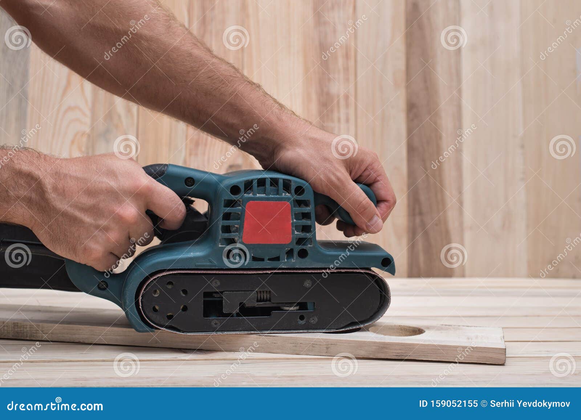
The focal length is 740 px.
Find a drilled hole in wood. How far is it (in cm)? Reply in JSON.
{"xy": [395, 330], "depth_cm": 61.7}
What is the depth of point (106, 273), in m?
0.579
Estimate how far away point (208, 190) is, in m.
0.578
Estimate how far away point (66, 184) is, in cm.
55.6
